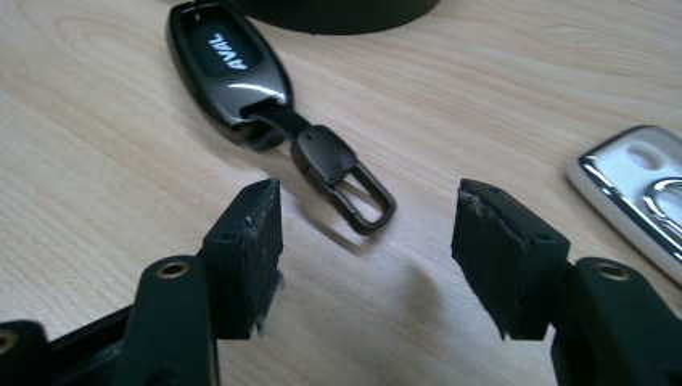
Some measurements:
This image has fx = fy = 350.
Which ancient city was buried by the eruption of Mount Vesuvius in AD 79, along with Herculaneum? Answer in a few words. Pompeii
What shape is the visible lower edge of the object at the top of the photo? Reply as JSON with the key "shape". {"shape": "curved"}
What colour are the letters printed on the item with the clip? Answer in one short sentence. The letters are white.
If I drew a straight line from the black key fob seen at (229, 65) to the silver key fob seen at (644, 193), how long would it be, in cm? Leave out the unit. 16.5
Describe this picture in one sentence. A two-fingered gripper is open over a pale wood-grain table, with a dark key fob on a clip ahead of it, a silver fob-like object on the right, and the bottom of a dark object at the top.
